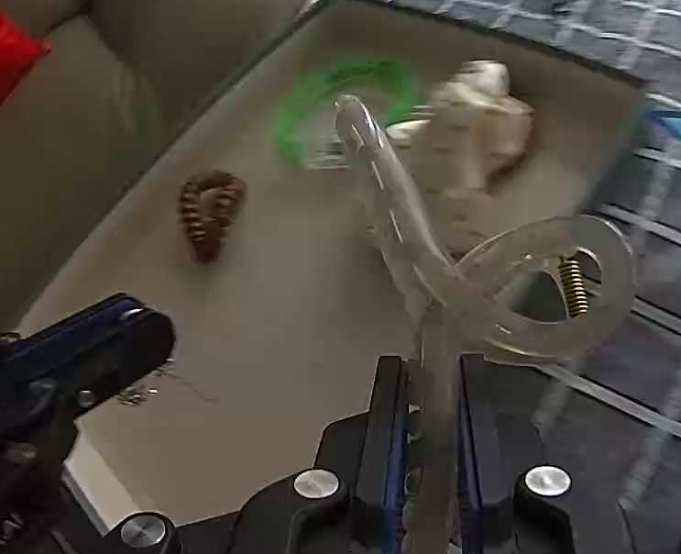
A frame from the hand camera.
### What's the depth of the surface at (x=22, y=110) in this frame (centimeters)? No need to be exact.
66 cm

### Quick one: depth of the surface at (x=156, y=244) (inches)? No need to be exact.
12 in

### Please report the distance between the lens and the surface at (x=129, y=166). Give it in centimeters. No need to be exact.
57 cm

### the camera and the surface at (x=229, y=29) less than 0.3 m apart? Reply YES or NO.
NO

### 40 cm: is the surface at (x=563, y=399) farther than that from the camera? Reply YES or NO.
NO

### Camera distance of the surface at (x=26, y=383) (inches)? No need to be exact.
5 in

